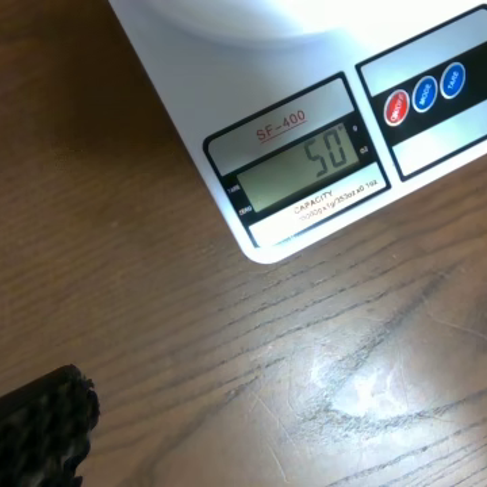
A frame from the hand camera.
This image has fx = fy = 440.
Operator: Check: the white digital scale at pixel (438,95) lies to the left of the end effector? True or false?
Robot: False
Operator: In the hand cam, gripper up or down to aim squarely at the white digital scale at pixel (438,95)? Tell me briefly.
Robot: Up, in its own frame.
Operator: How far does the TCP still need to travel forward to reach the level of the white digital scale at pixel (438,95)? Tell me briefly.
Robot: About 13.4 centimeters along the axis.
